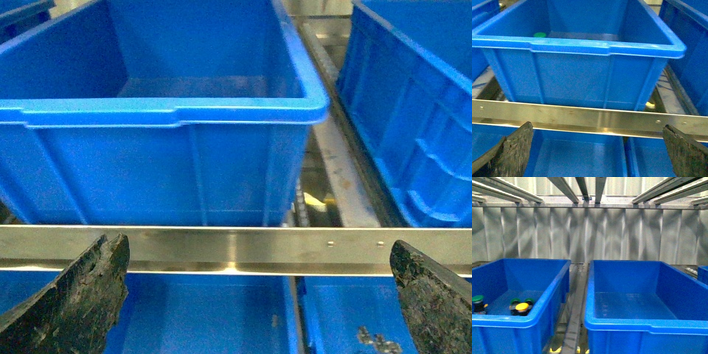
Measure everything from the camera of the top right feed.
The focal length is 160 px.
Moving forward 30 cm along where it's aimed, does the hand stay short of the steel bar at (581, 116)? No.
